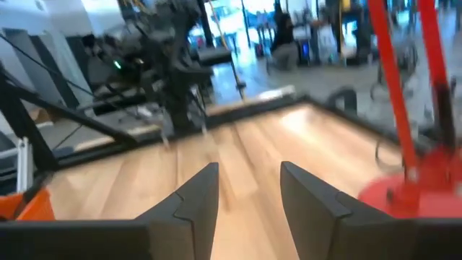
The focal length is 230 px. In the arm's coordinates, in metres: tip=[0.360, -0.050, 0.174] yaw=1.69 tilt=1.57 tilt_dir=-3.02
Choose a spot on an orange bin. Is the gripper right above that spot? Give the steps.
Orange bin: at (37, 212)
Where the gripper would land: below the picture
Gap right in the picture ≈ -0.328 m
Gap up in the picture ≈ 0.189 m
Picture right, in the arm's axes = (cos(yaw), sin(yaw)) = (cos(1.69), sin(1.69)) = (-0.119, 0.993)
Picture up, in the arm's axes = (-sin(yaw), cos(yaw)) = (-0.993, -0.119)
Move = gap right · picture right + gap up · picture up = -0.328 · (-0.119, 0.993) + 0.189 · (-0.993, -0.119) = (-0.149, -0.348) m
New position = tip + move = (0.360, -0.050) + (-0.149, -0.348) = (0.211, -0.398) m
Distance to move = √((-0.149)² + (-0.348)²) = 0.379 m
Lined up (within 0.02 m)? 0.379 ≥ 0.02, so no
